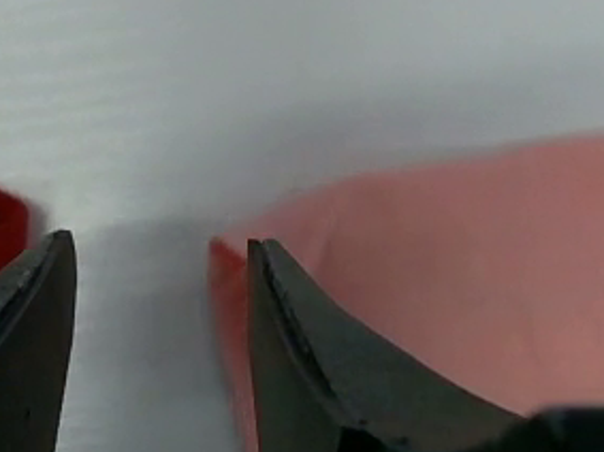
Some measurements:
The distance from the camera to the surface at (577, 335) is 0.21m.
Seen from the camera, the surface at (191, 440) lies at a depth of 0.19m.
The camera sees the surface at (163, 77) at a depth of 0.20m.
In the comparison between the surface at (323, 374) and the surface at (54, 199), the closer to the camera is the surface at (323, 374).
The surface at (180, 56) has a depth from the camera of 0.20m.
From where the picture was taken, the surface at (564, 246) is about 0.21m away.
Measured point to point, the surface at (564, 246) and the surface at (163, 77) are 0.10m apart.
